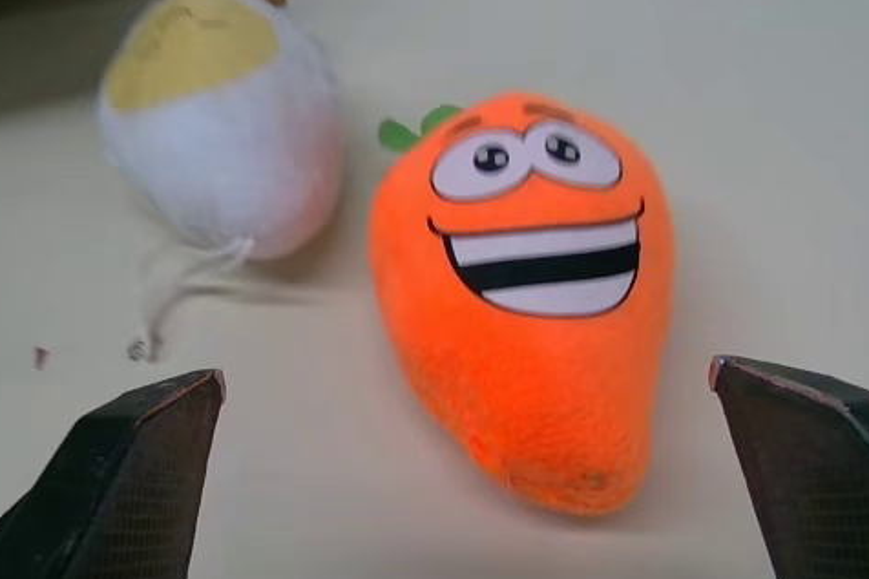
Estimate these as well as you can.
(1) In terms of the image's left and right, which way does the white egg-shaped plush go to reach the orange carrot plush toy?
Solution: Right
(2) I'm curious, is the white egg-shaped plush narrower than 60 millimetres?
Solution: No
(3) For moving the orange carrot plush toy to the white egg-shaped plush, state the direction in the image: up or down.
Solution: Up
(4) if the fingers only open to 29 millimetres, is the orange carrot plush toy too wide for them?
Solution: Yes
